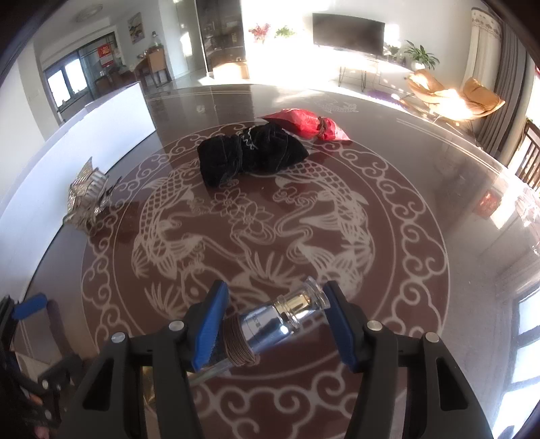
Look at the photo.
From where the picture was taken, the red pouch at column 304, row 123 is about 18.0 centimeters away.
Along the viewing axis, point column 137, row 191 lies beyond point column 335, row 226 by 4.4 centimeters.
A string stretched from the dark glossy table at column 422, row 176 to point column 420, row 300 would measure 14.7 centimeters.
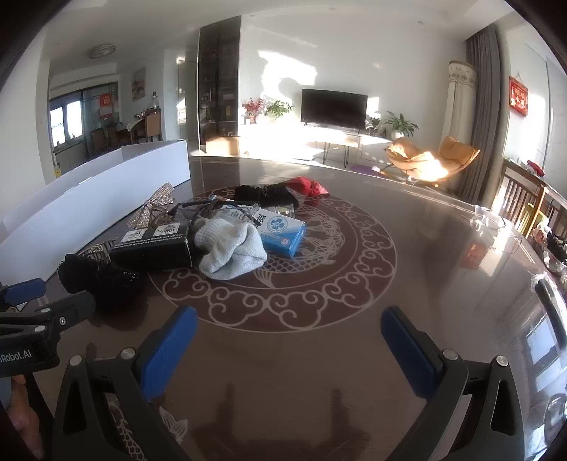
From where the picture was taken, the black box at column 152, row 245 is about 20.0 centimeters away.
A string stretched from the black box at column 152, row 245 to the blue-and-white carton at column 283, row 231 would measure 14.7 centimeters.
